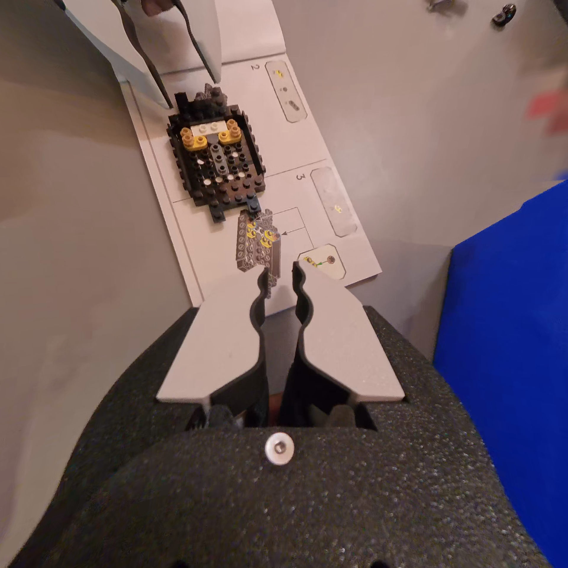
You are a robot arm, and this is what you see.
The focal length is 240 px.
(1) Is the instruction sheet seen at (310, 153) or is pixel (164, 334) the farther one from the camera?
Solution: the instruction sheet seen at (310, 153)
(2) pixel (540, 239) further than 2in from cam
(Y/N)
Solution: Y
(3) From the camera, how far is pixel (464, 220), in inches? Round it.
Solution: 7in
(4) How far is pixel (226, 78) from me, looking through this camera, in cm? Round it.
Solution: 18cm
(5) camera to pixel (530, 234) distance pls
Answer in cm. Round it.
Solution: 12cm
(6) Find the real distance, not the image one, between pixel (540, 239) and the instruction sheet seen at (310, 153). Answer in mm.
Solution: 144mm
